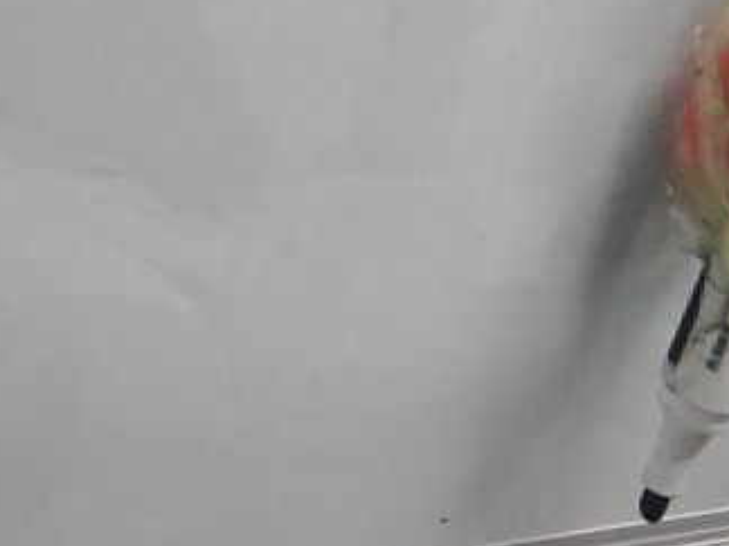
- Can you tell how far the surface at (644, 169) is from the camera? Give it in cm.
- The surface at (644, 169) lies at roughly 16.7 centimetres from the camera.
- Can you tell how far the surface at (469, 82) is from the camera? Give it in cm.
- The surface at (469, 82) lies at roughly 15.1 centimetres from the camera.
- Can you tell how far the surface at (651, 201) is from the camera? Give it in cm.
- The surface at (651, 201) lies at roughly 17.0 centimetres from the camera.
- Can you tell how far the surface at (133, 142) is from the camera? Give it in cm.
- The surface at (133, 142) lies at roughly 14.1 centimetres from the camera.
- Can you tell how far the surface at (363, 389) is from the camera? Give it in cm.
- The surface at (363, 389) lies at roughly 16.9 centimetres from the camera.
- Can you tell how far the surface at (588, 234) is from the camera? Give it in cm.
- The surface at (588, 234) lies at roughly 16.9 centimetres from the camera.
